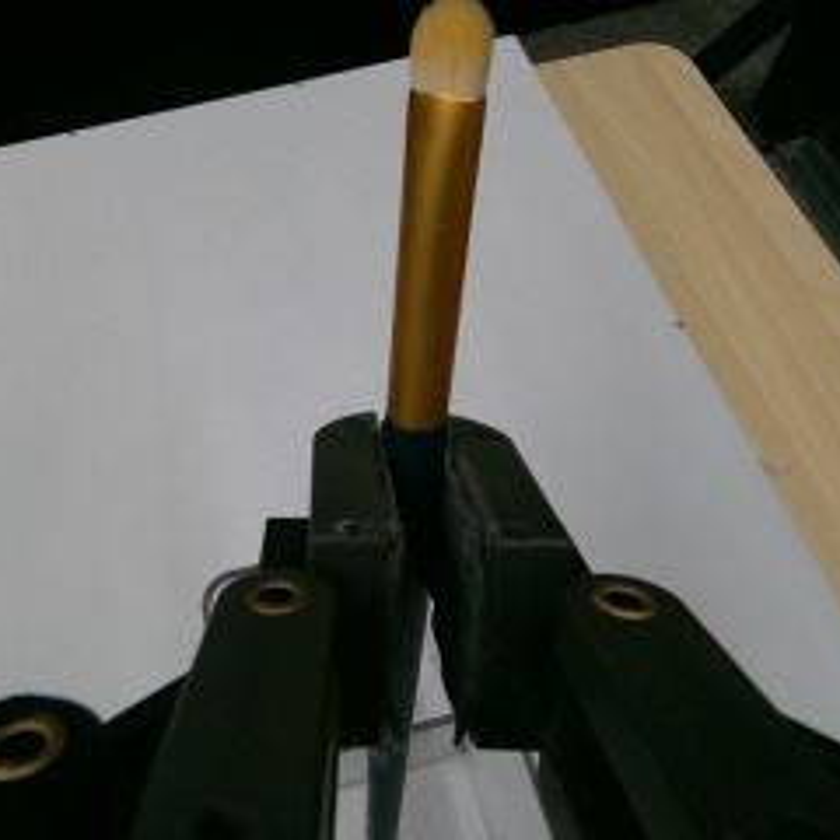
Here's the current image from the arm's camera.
Question: Can u tell how long the gold ferrule is
[mm] Just the number.
Answer: 36

Question: the depth at the gold ferrule, in mm? Just the number.
Answer: 71

